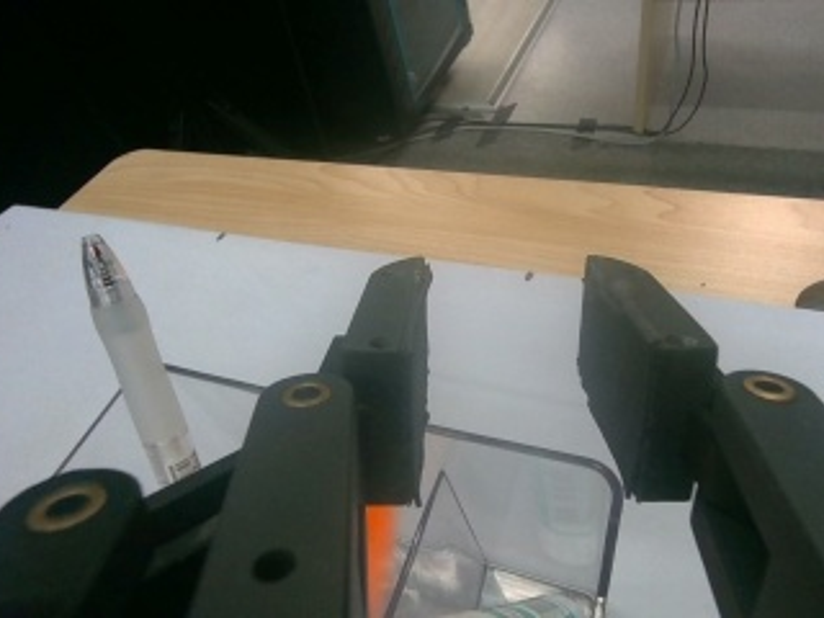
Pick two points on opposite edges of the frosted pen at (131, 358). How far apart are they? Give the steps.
True span ~ 1.1 cm
Edges: (113, 366), (156, 349)
Span in pixels = sqrt((156 - 113)**2 + (366 - 349)**2) = 46 px
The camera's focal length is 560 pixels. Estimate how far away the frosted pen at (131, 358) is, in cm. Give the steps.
Depth = focal length * true span / span in pixels = 560 * 1.1 / 46 = 13.4 cm
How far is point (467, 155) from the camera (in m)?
1.524
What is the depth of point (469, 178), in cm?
38.3
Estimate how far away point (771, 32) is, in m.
1.718
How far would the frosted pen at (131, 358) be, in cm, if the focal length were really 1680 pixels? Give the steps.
Depth = focal length * true span / span in pixels = 1680 * 1.1 / 46 = 40.2 cm
